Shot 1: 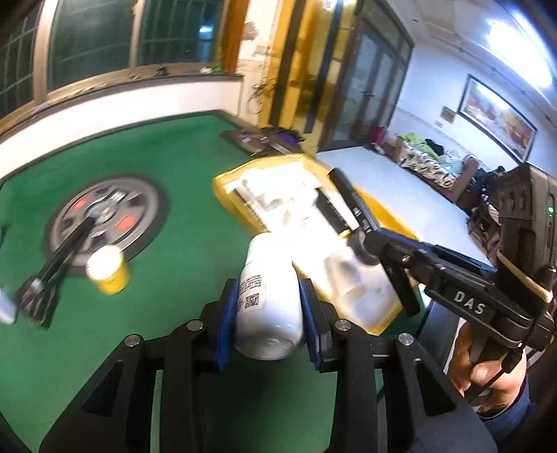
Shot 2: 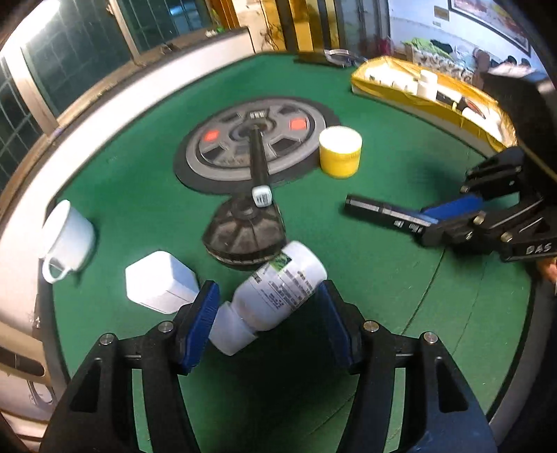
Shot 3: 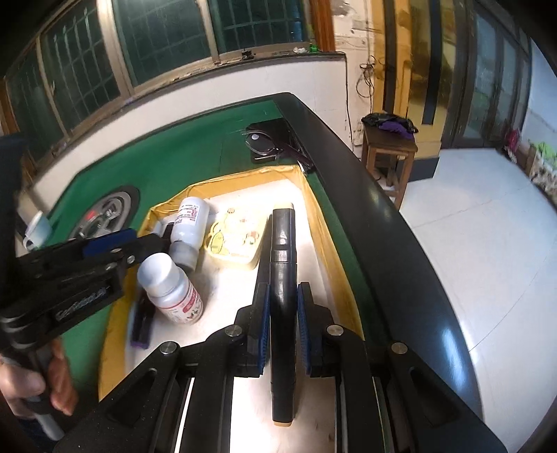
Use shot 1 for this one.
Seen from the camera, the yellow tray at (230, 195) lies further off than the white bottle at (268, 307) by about 18.5cm.
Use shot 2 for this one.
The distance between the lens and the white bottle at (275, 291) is 11.5cm.
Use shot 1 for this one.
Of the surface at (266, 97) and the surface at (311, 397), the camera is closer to the surface at (311, 397).
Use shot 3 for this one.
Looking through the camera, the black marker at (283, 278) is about 11.4cm away.
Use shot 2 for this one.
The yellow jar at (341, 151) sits 16.4cm from the camera.
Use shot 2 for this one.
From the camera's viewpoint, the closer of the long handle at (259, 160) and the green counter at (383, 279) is the green counter.
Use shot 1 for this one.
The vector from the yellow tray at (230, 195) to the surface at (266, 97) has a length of 155.3cm.
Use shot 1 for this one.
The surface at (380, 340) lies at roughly 6.8cm from the camera.
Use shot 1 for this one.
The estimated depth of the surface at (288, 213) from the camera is 26.8cm.
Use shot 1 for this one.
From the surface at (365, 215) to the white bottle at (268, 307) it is 10.9cm.
